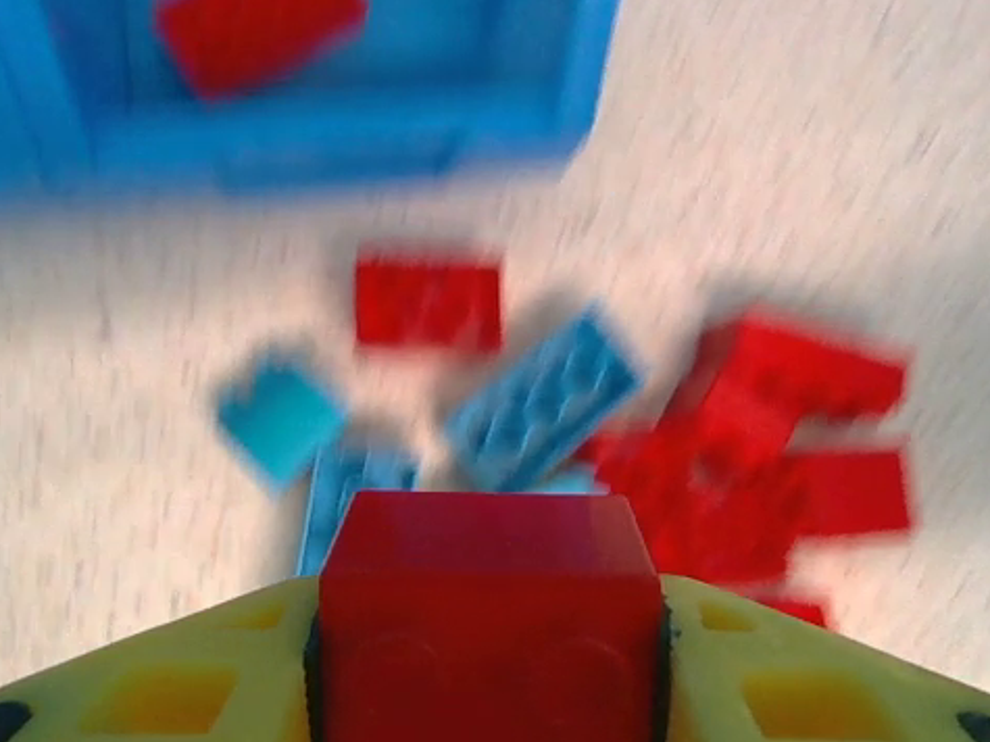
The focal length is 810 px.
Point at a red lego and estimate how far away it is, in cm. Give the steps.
Location: (492, 642)
Opposite edges: (319, 658), (659, 658)
Size in the image = 659 - 319 = 340 px
True size ≈ 3.1 cm
Distance = focal length · true size / size in the image = 810 · 3.1 / 340 = 7.4 cm
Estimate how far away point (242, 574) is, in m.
0.25
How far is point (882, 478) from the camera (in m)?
0.27
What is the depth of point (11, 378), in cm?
25.3
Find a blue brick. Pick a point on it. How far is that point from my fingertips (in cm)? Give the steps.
Where the fingertips would meet: at (488, 622), depth ≈ 9.3 cm
Blue brick: at (522, 428), depth ≈ 25.8 cm
Ahead = object depth - fingertip depth = 25.8 - 9.3 = 16.5 cm
Right of the fingertips ≈ 1.3 cm
Down from the fingertips ≈ -0.1 cm
Straight-line distance = √(ahead² + right² + down²) = √(16.5² + 1.3² + (-0.1)²) = 16.6 cm
